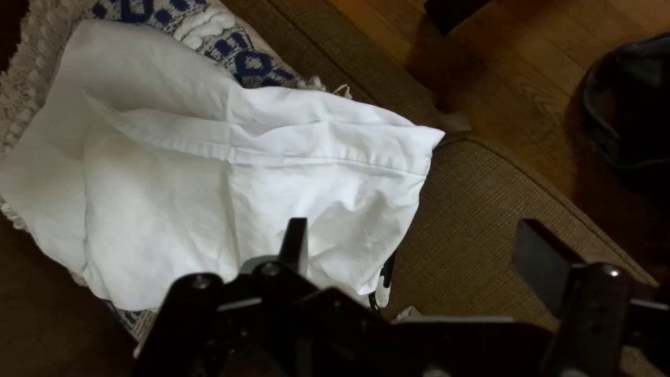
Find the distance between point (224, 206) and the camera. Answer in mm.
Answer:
324 mm
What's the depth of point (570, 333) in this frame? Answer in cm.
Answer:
8.1 cm
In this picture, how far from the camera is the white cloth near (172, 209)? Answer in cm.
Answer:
34.7 cm
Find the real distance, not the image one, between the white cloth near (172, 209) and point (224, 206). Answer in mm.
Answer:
58 mm
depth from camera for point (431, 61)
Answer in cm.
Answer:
84.0 cm
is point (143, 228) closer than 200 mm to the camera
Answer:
nope
